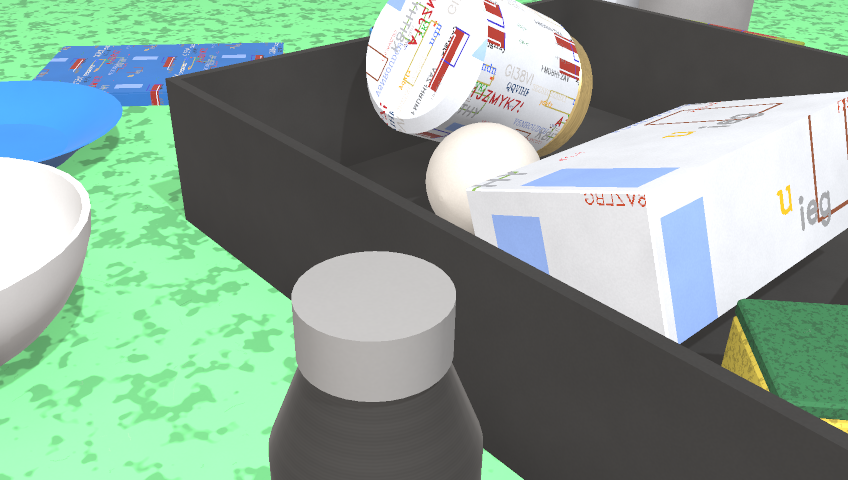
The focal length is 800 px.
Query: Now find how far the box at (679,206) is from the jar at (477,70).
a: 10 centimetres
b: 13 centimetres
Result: b
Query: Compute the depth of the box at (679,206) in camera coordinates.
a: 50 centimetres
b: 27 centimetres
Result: b
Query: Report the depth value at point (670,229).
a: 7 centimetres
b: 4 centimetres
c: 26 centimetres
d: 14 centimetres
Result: c
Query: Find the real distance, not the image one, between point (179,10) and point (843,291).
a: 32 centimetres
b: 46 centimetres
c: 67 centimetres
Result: c
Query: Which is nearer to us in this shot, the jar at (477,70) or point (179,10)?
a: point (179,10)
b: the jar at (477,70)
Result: b
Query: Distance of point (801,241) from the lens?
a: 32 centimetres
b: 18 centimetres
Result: a
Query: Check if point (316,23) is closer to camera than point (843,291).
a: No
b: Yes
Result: a
